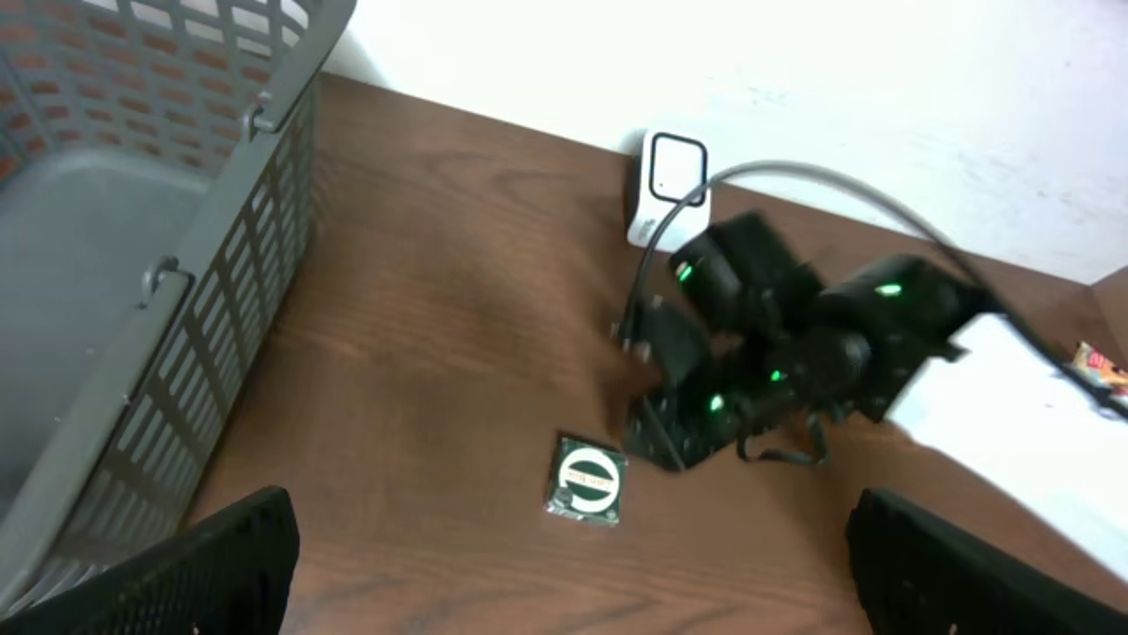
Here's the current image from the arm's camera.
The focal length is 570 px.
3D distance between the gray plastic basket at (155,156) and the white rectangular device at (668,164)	0.525m
